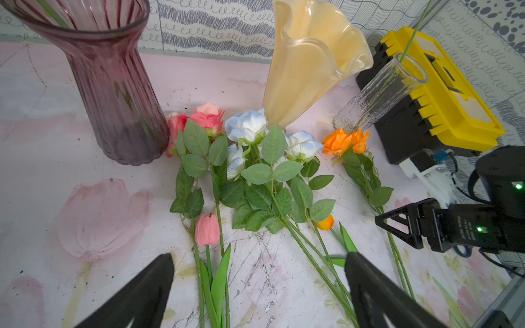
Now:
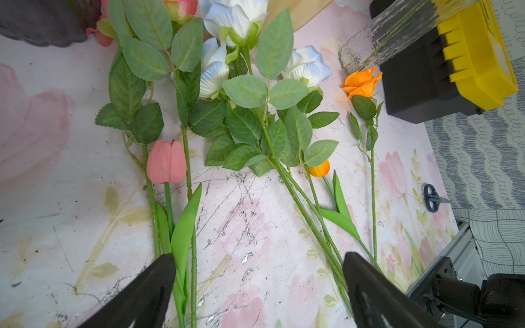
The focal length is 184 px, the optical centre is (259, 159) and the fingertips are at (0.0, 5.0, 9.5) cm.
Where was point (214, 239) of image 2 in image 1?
[242, 289]
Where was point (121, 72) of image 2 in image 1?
[181, 176]
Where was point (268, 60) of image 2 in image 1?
[270, 152]
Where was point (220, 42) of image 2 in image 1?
[238, 147]
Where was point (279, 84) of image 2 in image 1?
[280, 165]
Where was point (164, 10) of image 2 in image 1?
[204, 134]
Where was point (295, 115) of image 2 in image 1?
[297, 182]
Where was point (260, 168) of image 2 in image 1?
[274, 227]
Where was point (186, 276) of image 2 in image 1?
[222, 319]
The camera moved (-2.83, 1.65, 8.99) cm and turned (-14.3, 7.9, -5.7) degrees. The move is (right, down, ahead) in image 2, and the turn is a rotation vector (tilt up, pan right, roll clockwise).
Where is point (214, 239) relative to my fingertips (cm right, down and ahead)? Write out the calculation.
Match in image 1: (242, 289)
Lens distortion: small, but non-square pixels can throw off triangulation
Depth by eye ≈ 22.2 cm
Right of the camera ≈ -5.4 cm
Down from the camera ≈ 9.0 cm
From the fingertips = (right, down, depth) - fingertips = (-5.4, 9.0, 22.2) - (0.0, 5.0, 9.5) = (-5.4, 4.0, 12.7) cm
Between the fingers? no
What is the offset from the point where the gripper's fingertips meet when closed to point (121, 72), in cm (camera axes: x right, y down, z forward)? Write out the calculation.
Match in image 1: (181, 176)
Lens distortion: small, but non-square pixels can throw off triangulation
Depth by eye ≈ 16.0 cm
Right of the camera ≈ -12.0 cm
Down from the camera ≈ -7.1 cm
From the fingertips = (right, down, depth) - fingertips = (-12.0, -7.1, 16.0) - (0.0, 5.0, 9.5) = (-12.0, -12.1, 6.5) cm
Between the fingers? no
